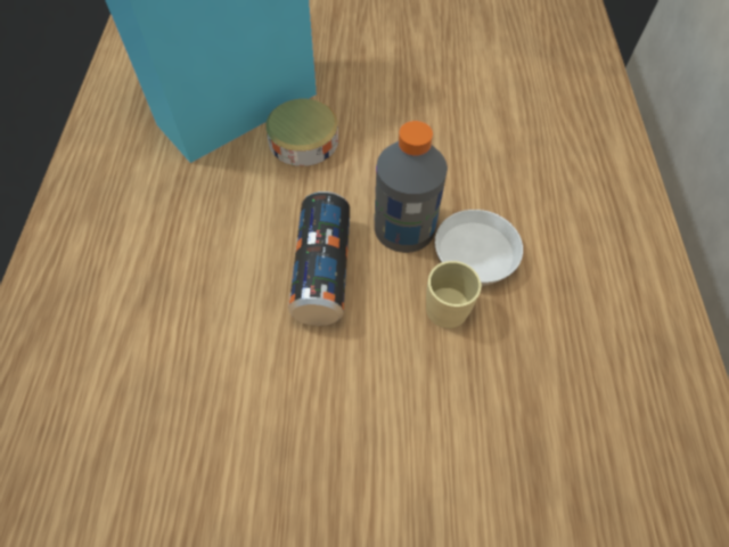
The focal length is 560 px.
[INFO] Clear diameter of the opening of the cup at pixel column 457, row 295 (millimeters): 46
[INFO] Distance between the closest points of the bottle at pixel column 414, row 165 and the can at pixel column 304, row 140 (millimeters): 97
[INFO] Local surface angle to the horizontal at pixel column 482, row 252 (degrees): 0
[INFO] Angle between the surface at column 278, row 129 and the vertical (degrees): 89
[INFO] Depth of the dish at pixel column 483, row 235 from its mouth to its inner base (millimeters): 15
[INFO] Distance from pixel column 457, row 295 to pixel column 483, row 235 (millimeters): 85
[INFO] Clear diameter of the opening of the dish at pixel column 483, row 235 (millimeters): 89
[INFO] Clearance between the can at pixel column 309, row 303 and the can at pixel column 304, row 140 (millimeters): 73
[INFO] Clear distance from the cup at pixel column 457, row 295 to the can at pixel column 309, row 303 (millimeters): 80
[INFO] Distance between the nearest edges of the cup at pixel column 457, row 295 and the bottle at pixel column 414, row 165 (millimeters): 51
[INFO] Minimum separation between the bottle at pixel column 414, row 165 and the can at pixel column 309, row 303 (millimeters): 26
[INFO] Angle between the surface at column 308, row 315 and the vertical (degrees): 0
